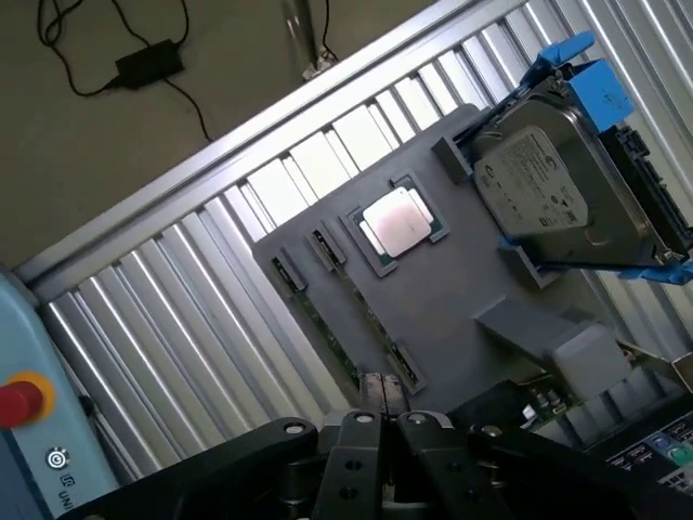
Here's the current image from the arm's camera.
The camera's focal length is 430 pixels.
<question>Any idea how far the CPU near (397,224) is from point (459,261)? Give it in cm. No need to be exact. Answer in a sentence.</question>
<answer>The segment joining the CPU near (397,224) and point (459,261) has a length of 6 centimeters.</answer>
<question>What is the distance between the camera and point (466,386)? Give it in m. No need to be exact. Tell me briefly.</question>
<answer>Point (466,386) sits 0.33 meters from the camera.</answer>
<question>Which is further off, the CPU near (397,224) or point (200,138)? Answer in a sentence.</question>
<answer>When the CPU near (397,224) and point (200,138) are compared by camera distance, the farther is point (200,138).</answer>
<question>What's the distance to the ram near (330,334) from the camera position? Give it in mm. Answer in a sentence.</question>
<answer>The range from the camera to the ram near (330,334) is 333 millimeters.</answer>
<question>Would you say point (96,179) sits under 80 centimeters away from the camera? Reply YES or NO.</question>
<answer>NO</answer>
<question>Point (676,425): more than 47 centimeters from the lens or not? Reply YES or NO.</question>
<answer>NO</answer>
